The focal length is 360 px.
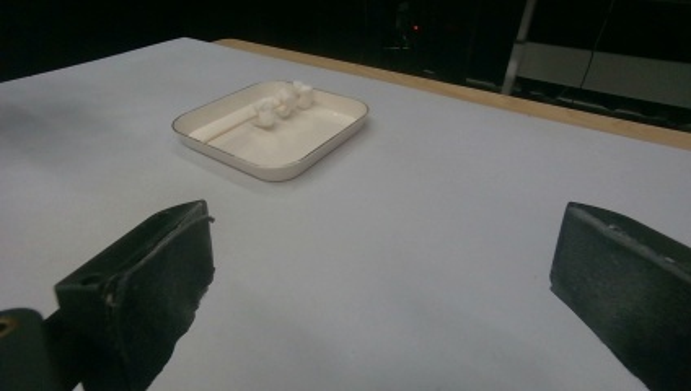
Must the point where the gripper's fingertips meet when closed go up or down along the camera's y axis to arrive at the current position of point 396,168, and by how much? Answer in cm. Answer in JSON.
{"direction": "up", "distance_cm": 2.9}

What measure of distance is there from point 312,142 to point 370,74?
26.2 centimetres

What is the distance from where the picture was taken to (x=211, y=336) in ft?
0.592

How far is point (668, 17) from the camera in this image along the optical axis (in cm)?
129.9

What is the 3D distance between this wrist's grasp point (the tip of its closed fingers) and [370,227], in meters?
0.133

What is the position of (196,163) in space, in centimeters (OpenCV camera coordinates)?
(-13.0, -2.7, 30.9)

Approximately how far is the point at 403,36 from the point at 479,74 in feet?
1.541

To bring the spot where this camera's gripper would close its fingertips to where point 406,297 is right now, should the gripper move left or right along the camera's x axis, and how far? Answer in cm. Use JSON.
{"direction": "right", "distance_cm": 2.6}

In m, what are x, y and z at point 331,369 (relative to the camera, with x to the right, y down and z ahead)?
(-0.006, 0.082, 0.167)

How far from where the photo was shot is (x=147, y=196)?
27.3 centimetres

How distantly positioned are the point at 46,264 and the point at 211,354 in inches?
5.26

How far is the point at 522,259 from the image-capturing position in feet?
0.718

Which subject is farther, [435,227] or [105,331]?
[435,227]

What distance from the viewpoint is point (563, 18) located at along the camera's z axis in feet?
4.673

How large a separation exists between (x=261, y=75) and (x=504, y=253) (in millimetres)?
395

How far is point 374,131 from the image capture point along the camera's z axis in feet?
1.165

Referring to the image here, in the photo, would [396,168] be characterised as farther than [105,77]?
No

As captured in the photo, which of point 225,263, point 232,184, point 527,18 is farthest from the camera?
point 527,18

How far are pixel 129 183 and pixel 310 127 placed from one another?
16.8cm

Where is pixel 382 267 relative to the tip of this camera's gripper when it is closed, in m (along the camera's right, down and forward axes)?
(0.014, 0.038, 0.103)

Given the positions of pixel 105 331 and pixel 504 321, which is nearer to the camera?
pixel 105 331

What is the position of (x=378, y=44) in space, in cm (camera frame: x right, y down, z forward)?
(16.7, -73.9, 173.6)

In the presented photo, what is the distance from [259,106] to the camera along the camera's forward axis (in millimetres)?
379

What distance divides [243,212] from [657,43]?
5.784 ft

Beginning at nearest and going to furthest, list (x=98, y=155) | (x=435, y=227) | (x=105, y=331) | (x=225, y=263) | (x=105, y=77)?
(x=105, y=331)
(x=225, y=263)
(x=435, y=227)
(x=98, y=155)
(x=105, y=77)

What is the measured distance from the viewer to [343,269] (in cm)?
21.4

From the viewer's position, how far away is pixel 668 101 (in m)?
1.345
